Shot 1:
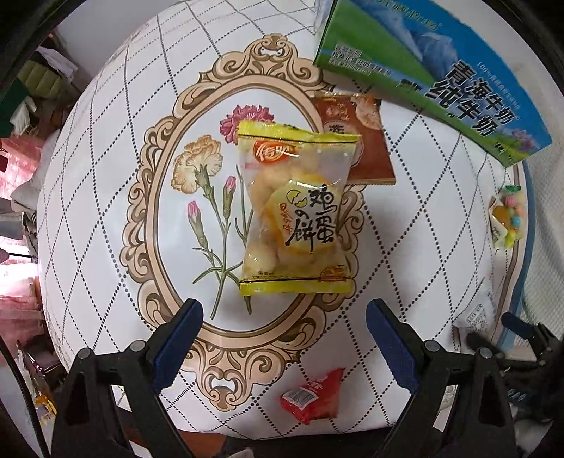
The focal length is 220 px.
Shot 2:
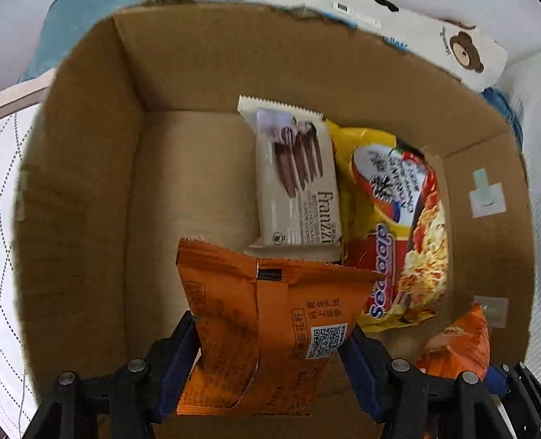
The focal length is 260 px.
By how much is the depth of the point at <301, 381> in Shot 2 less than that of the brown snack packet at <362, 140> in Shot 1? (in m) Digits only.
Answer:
0.07
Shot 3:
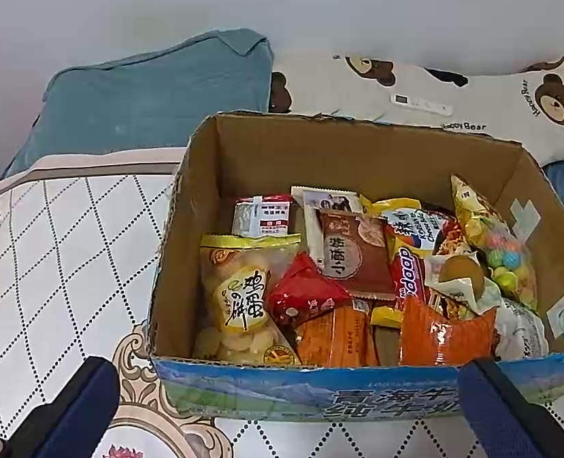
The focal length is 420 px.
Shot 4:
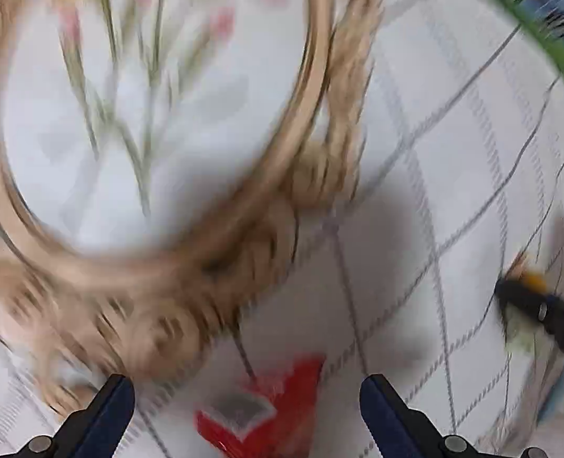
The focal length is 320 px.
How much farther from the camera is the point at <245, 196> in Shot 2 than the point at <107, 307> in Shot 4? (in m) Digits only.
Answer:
0.06
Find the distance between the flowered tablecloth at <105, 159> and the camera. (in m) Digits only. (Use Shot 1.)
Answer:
0.15
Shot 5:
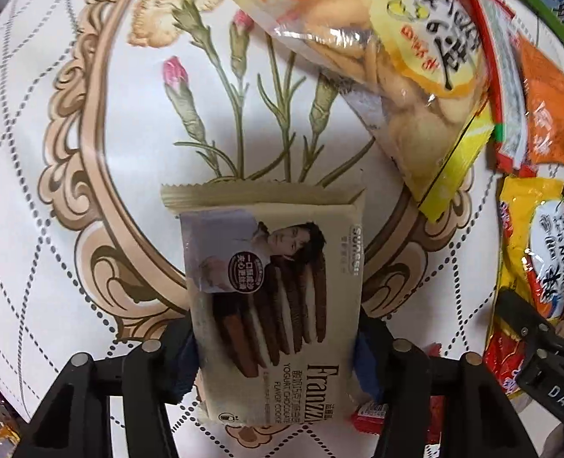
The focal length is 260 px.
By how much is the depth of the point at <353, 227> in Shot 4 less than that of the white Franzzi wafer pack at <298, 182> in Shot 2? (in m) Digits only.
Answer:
0.02
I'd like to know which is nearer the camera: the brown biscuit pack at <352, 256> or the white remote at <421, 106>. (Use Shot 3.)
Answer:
brown biscuit pack
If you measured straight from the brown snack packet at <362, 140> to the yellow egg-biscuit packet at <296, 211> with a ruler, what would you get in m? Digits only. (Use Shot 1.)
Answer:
0.09
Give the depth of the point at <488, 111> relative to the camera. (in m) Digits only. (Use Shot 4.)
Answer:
0.15
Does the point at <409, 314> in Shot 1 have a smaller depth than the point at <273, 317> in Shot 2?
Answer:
No.
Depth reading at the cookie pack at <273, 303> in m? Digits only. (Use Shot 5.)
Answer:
0.08
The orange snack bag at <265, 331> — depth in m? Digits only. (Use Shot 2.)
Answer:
0.09
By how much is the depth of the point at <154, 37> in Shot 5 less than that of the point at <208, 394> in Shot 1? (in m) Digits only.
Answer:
0.08
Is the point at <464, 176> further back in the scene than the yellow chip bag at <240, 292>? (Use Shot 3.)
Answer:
Yes.
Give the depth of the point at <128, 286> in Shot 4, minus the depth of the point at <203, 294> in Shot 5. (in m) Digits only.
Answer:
0.05
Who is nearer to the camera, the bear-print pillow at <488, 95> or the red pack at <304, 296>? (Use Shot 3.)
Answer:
red pack
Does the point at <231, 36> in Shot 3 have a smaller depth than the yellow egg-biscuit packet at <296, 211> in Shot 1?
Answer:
No.
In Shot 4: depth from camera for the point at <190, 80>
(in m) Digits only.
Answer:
0.12
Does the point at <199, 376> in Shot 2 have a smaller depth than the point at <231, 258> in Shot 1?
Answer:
Yes.
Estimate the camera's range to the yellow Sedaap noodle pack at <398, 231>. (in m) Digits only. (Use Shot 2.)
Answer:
0.17
